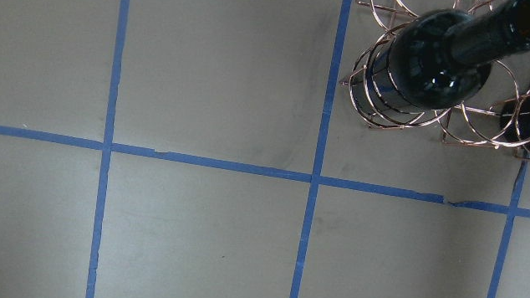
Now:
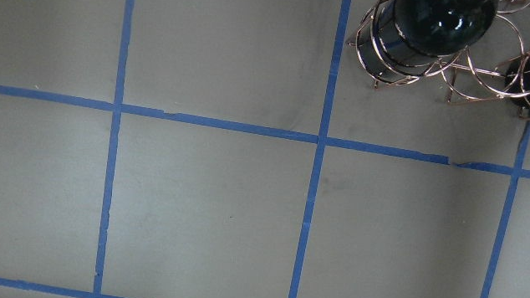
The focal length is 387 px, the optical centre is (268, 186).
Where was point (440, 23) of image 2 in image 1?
[433, 80]
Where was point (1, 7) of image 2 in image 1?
out of view
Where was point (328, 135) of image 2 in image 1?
[322, 174]
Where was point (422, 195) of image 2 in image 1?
[417, 234]
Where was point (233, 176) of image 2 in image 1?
[225, 215]
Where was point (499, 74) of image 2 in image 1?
[494, 114]
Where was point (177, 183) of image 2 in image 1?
[168, 223]
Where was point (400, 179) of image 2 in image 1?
[394, 218]
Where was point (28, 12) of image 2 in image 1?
[16, 50]
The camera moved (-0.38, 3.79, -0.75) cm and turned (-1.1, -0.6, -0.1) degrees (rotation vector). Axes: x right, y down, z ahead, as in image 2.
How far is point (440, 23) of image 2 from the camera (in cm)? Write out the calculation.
Match in image 1: (433, 80)
Lens distortion: small
With the camera's turn undone = (433, 80) rotated by (1.1, 0.6, 0.1) degrees = (439, 72)
Disparity in y = 72 − 23 = 49 px
Pixels from centre = 72 − 186 = -114 px
Depth = (focal length × move down − pixels from centre × move ahead) ÷ disparity = (387 × 3.79 − (-114) × (-0.75)) ÷ 49 = (1466.73 − 85.5) ÷ 49 = 1381.23 ÷ 49 = 28.2 cm
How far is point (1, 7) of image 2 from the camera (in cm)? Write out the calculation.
Match in image 1: out of view, so can't triangulate
Estimated depth ≈ 44.0 cm
